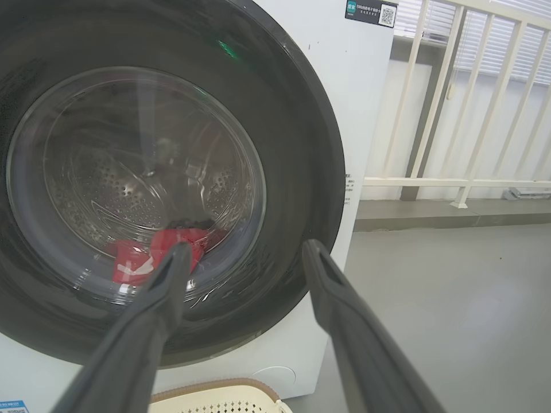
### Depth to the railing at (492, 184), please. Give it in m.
1.792

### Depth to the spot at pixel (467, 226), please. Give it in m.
1.633

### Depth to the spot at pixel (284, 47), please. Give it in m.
0.272

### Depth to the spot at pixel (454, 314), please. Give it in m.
0.906

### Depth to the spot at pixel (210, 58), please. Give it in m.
0.274

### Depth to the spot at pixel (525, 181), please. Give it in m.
1.900

